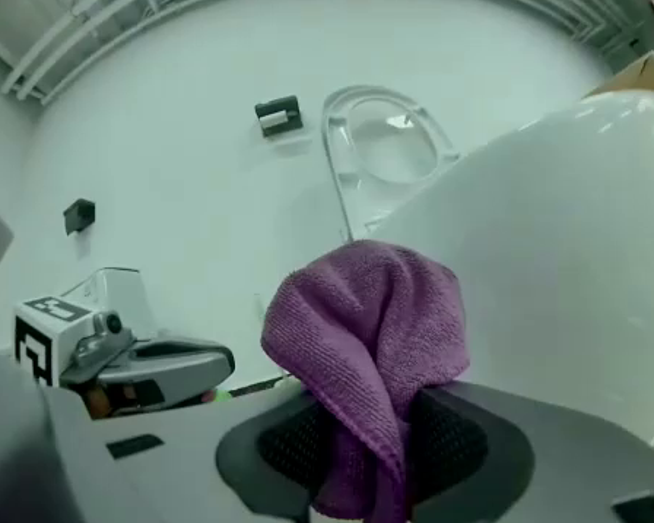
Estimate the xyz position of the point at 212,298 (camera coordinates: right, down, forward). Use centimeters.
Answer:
(-44.5, 14.0, 83.2)

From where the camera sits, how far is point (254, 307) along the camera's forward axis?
32.21 inches

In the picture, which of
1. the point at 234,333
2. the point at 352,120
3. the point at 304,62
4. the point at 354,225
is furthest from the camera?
the point at 304,62

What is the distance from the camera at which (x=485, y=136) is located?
829mm

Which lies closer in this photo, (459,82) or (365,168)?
(365,168)

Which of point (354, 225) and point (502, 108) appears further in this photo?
point (502, 108)

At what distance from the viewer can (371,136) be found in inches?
24.11

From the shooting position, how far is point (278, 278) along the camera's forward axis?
817mm

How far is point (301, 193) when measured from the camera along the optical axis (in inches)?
33.12

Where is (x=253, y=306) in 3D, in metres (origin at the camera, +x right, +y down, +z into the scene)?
(-0.277, 0.163, 0.819)

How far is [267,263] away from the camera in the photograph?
82.5 cm

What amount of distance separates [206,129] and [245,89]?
0.866 feet

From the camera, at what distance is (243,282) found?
82.7cm

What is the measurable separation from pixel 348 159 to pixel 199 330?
32.22 inches

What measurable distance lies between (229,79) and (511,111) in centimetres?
154.2

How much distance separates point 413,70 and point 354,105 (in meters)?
0.729

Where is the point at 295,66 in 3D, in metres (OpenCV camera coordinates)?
(-0.200, -0.960, 0.907)

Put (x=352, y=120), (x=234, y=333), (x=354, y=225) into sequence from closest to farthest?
1. (x=354, y=225)
2. (x=352, y=120)
3. (x=234, y=333)

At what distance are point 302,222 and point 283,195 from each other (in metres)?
0.136

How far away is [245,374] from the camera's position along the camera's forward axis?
79.9 centimetres

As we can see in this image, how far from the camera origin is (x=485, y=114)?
0.843 meters

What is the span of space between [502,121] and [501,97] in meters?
0.215
